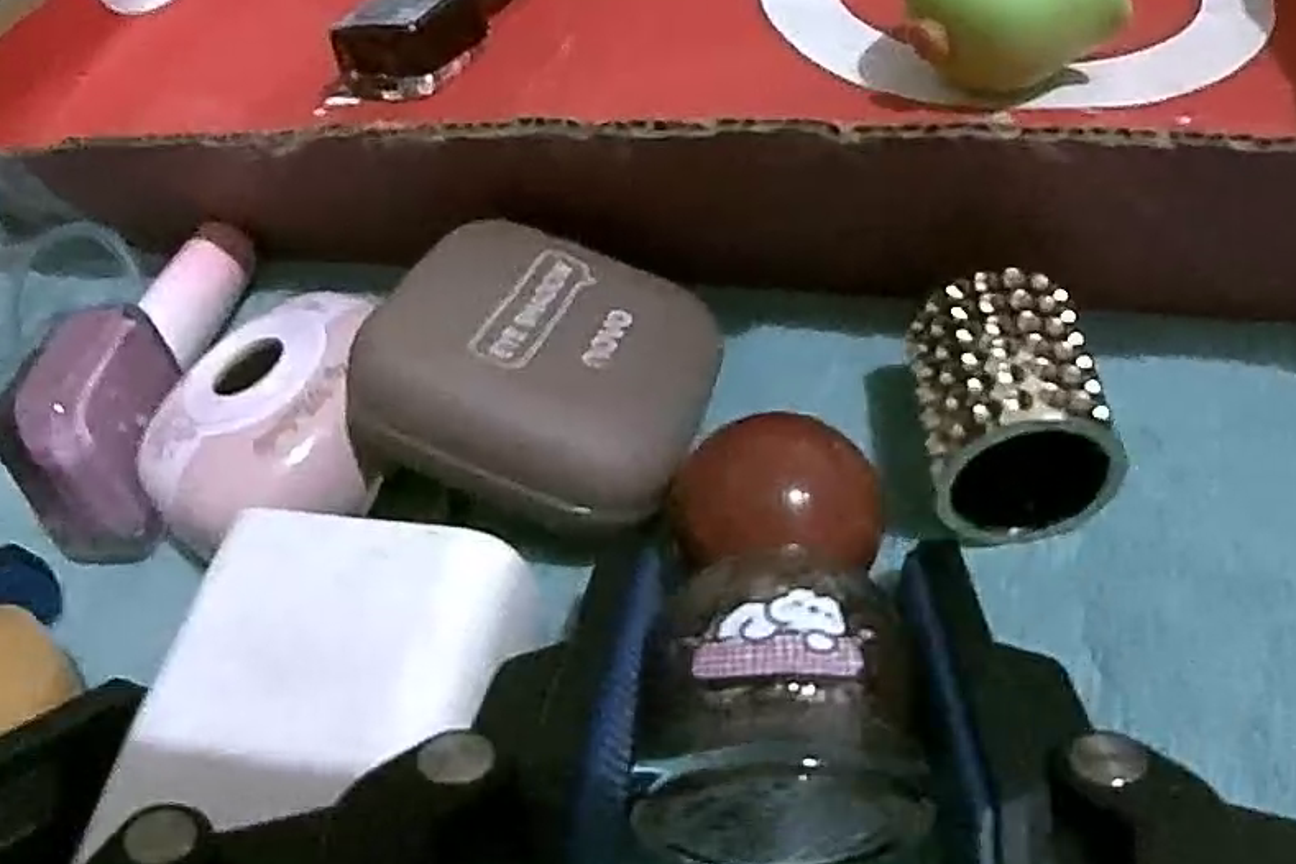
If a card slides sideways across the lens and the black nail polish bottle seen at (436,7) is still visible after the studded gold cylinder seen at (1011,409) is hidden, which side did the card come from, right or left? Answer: Right
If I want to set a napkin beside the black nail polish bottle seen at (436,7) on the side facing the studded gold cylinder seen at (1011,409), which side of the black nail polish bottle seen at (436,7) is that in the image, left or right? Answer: Right
